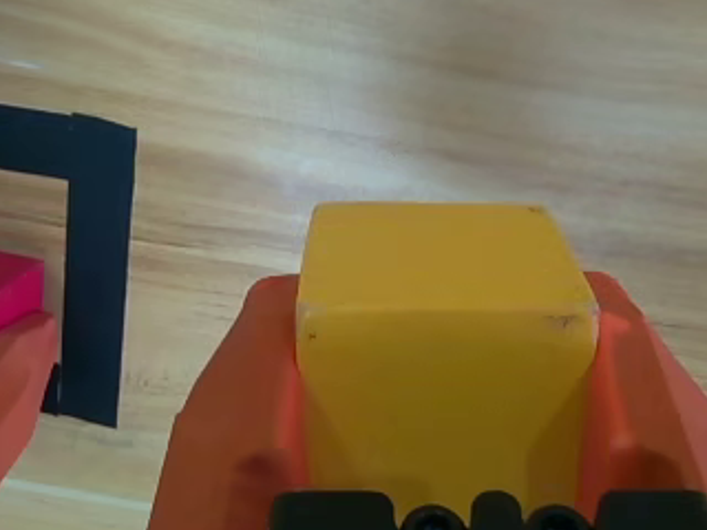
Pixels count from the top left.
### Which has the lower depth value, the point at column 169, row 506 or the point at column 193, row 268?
the point at column 169, row 506

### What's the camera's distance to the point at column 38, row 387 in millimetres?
about 248 mm

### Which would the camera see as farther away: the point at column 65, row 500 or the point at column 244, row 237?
the point at column 65, row 500

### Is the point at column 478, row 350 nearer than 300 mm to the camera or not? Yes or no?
yes

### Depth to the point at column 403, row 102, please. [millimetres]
about 246 mm

